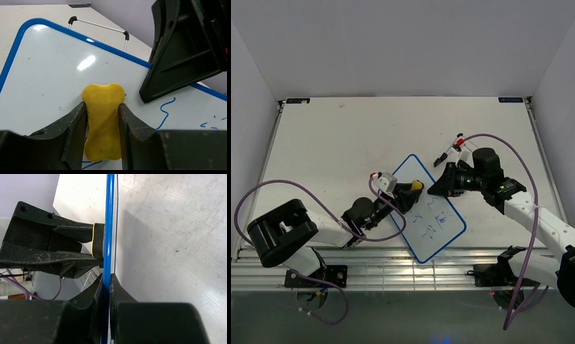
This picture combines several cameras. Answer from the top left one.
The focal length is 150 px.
Between the eraser located at (103,118) and the spot at pixel (153,121), what's closest to the camera? The eraser located at (103,118)
Of the two, the spot at pixel (196,84) and the spot at pixel (20,60), which is closest to the camera? The spot at pixel (20,60)
What's the camera-distance offset of the spot at pixel (145,63) beyond the spot at pixel (89,116)? Give it in millimetres. Around 25 mm
What is the distance between the spot at pixel (104,39) and the eraser located at (103,118), measured point to point? Give it in millimetres. Around 468 mm
Range to the spot at pixel (136,20)? Give it in millimetres. Around 682 mm
Let me know the depth of the spot at pixel (104,39). Give it in millimetres. Around 558 mm
